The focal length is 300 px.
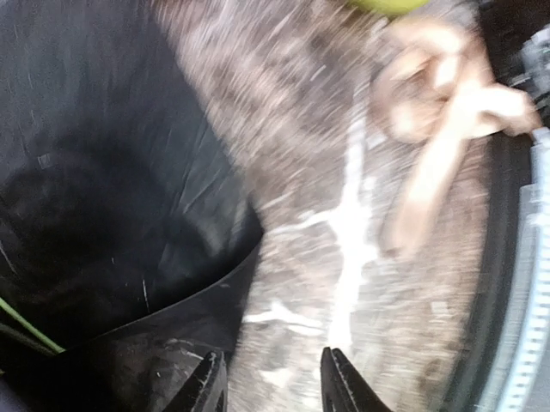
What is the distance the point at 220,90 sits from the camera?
0.177m

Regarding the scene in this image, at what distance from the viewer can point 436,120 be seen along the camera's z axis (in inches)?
7.28

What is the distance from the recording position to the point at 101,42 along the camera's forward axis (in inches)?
6.87

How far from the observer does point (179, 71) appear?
0.579 ft

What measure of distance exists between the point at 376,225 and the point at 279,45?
0.140 m

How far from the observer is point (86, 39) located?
0.173m

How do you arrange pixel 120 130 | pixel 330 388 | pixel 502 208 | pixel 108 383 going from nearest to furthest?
1. pixel 330 388
2. pixel 108 383
3. pixel 120 130
4. pixel 502 208

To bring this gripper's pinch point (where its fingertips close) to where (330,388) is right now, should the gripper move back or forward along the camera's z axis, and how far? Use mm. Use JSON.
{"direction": "back", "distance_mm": 20}

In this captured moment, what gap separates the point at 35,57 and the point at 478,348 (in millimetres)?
423

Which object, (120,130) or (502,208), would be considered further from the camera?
(502,208)

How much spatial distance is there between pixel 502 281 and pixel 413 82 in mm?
171

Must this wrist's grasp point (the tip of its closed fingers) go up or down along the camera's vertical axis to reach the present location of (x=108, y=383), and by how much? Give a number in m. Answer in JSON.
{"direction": "down", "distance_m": 0.051}

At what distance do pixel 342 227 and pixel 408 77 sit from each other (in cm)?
12.5

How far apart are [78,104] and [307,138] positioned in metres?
0.158

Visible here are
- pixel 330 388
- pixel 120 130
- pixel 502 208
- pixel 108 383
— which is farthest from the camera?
pixel 502 208

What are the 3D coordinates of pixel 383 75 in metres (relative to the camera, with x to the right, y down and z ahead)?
(0.085, -0.096, 0.189)

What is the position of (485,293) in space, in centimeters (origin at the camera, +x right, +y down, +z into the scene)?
(16.7, 6.6, 17.6)

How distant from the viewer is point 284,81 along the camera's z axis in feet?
0.599

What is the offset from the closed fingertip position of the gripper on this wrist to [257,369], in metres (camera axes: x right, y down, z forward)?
(-0.008, 0.041, 0.062)

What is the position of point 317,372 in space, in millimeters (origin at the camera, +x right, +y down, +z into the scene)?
(30, 100, 157)

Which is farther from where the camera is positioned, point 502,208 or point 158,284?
point 502,208

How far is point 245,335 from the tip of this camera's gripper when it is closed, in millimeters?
69

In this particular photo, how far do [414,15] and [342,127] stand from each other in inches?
5.96

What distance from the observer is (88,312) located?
14.8 cm

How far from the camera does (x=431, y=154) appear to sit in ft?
0.603

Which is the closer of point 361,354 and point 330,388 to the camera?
point 330,388

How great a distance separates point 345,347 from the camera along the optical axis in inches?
6.35
